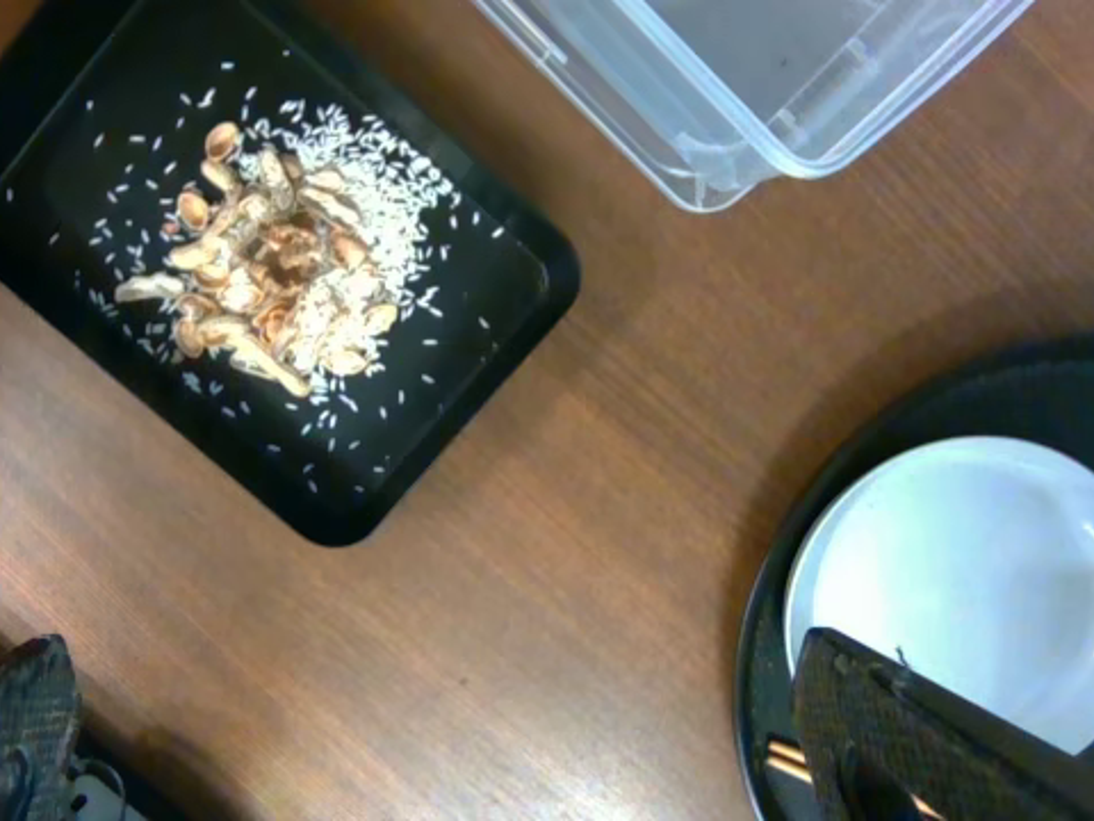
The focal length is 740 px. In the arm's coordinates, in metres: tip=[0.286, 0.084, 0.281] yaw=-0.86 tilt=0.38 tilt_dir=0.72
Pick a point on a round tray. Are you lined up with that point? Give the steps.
Round tray: at (1070, 395)
Spot straight below the gripper: (442, 436)
Gap right in the picture ≈ 0.323 m
Gap up in the picture ≈ 0.024 m
Picture right, in the arm's axes = (cos(yaw), sin(yaw)) = (cos(-0.86), sin(-0.86)) = (0.652, -0.758)
Picture up, in the arm's axes = (-sin(yaw), cos(yaw)) = (0.758, 0.652)
Move = gap right · picture right + gap up · picture up = 0.323 · (0.652, -0.758) + 0.024 · (0.758, 0.652) = (0.229, -0.229) m
Goal = tip + move = (0.286, 0.084) + (0.229, -0.229) = (0.515, -0.145) m
Length of the move = √(0.229² + (-0.229)²) = 0.324 m
Lined up (within 0.02 m)? 0.324 ≥ 0.02, so no
